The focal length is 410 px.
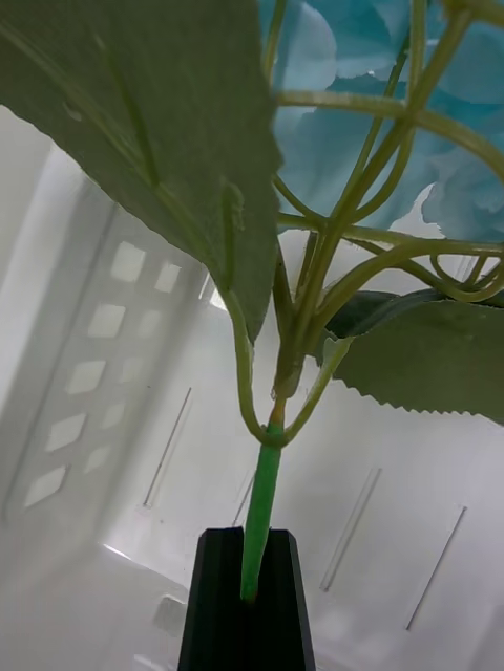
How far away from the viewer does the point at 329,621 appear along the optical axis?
0.225m

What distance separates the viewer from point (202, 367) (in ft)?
0.758

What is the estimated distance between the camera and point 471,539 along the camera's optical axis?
0.212 meters

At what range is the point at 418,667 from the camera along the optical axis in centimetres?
21.9

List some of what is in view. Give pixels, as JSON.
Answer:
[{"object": "blue flower", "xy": [348, 200]}]

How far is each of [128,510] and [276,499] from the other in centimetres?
8.6

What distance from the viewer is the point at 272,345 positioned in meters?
0.227

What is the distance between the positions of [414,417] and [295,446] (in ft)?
0.211

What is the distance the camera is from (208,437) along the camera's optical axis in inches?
9.13

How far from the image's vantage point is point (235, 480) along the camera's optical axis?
0.757ft

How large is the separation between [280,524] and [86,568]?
0.107m

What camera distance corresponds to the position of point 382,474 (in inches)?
8.61

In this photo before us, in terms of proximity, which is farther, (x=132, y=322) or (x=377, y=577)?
(x=377, y=577)

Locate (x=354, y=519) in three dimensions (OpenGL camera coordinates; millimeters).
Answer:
(57, -100, -223)

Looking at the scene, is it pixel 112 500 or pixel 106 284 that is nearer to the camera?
pixel 106 284

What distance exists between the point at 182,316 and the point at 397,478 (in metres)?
0.145

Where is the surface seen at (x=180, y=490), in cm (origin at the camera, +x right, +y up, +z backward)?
(-4.0, -8.8, -23.4)
